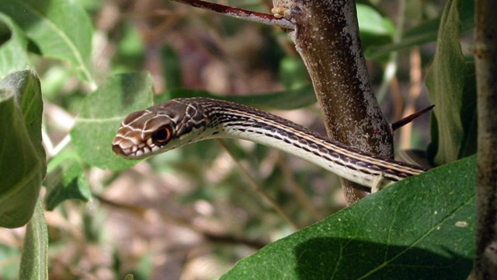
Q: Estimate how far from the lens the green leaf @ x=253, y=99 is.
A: approx. 24.1 cm
